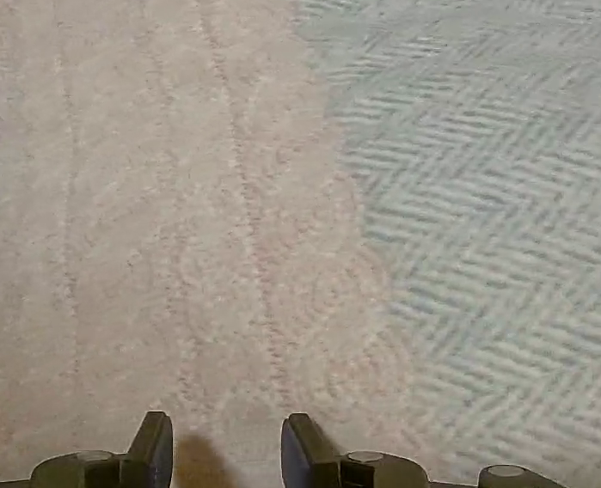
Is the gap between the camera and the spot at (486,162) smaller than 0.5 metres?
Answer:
yes
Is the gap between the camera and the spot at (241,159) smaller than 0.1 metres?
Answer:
no
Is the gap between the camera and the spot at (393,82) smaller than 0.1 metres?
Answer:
no
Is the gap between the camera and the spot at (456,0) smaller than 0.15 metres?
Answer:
no
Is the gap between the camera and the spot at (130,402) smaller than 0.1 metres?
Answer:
no
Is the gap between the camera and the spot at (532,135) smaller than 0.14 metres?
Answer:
no
